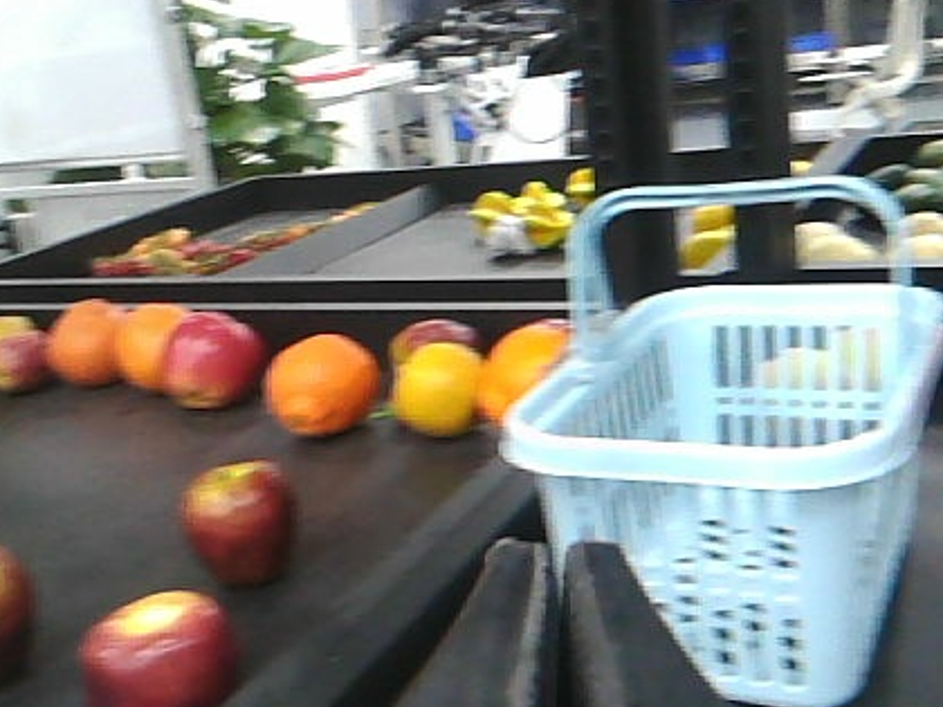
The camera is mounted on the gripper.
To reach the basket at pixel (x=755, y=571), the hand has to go right.
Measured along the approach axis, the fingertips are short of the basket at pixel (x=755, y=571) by 35.1 centimetres.
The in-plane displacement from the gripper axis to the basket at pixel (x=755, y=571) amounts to 9.9 centimetres right and 21.6 centimetres down.
